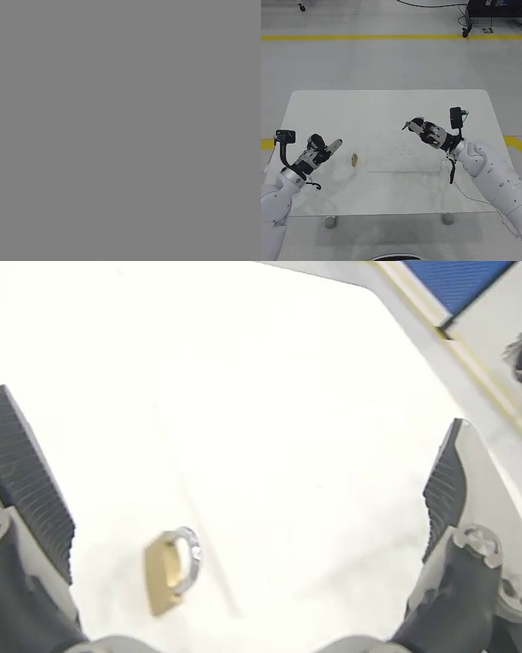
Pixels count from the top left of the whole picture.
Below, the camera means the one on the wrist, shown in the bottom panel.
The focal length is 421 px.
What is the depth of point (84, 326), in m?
0.38
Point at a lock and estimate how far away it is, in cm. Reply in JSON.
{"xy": [164, 570], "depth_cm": 25.6}
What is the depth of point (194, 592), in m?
0.29
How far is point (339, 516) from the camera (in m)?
0.41
